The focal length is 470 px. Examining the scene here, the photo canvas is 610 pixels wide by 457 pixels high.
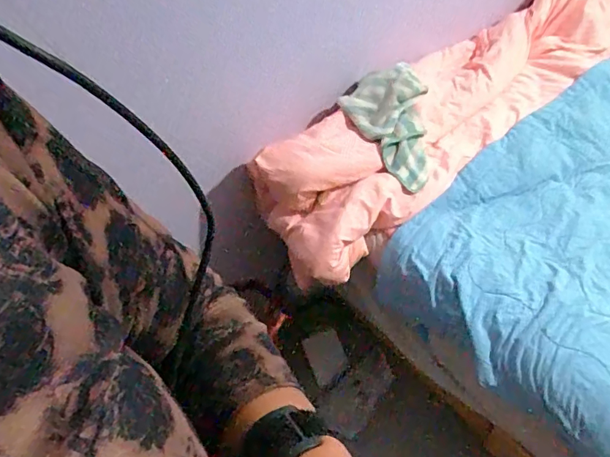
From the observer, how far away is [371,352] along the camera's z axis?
47.54 inches

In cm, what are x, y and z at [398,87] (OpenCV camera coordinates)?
(22.2, -32.7, 108.6)

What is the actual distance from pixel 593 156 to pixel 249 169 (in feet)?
2.866

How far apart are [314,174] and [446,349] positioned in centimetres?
50.2

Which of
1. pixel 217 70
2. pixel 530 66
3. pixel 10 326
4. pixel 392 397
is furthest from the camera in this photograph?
pixel 217 70

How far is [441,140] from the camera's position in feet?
3.773

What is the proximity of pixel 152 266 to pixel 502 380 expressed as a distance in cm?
79.9

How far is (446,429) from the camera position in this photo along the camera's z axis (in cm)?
110.0

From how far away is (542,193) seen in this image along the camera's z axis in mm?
1086

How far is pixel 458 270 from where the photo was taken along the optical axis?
0.962 meters

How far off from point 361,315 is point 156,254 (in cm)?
92.9

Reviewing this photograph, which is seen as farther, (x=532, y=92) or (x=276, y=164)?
(x=532, y=92)

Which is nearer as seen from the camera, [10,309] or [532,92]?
[10,309]

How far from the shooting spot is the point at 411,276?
1014 millimetres

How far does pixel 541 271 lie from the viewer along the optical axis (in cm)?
94.0

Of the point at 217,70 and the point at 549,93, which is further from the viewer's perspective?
the point at 217,70

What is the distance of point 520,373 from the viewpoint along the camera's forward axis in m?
0.839

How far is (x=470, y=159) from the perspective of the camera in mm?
1149

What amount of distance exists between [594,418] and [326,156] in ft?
2.439

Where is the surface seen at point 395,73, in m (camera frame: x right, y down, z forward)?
(0.218, -0.362, 1.097)

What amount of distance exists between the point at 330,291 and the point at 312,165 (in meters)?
0.350

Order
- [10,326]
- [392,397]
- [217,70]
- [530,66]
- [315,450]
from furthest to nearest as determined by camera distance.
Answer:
[217,70], [530,66], [392,397], [315,450], [10,326]

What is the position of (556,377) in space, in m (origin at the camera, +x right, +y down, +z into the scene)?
(0.468, 0.277, 0.806)
